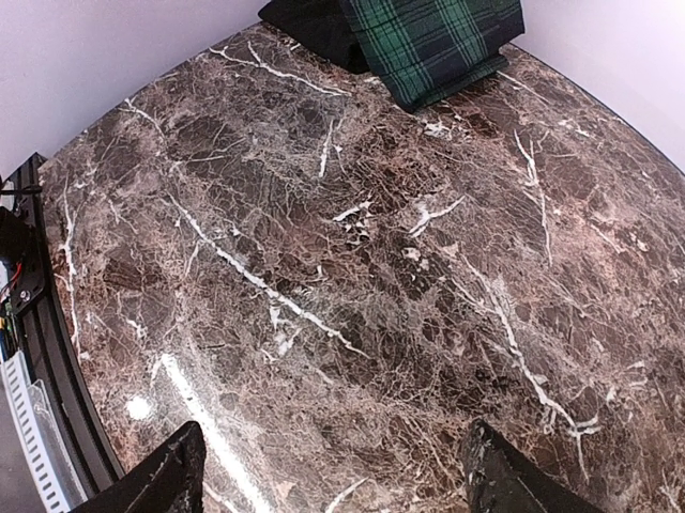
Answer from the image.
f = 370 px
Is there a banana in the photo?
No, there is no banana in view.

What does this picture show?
A brown marble-patterned surface with pale veins, with green plaid and black fabric at its far edge and dark gripper fingers at the bottom of the view.

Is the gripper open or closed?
The gripper is open.

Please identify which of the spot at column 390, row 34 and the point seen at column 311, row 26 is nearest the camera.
The spot at column 390, row 34 is closer.

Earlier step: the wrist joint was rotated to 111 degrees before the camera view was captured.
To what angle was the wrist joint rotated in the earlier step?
It was rotated to 111 degrees.

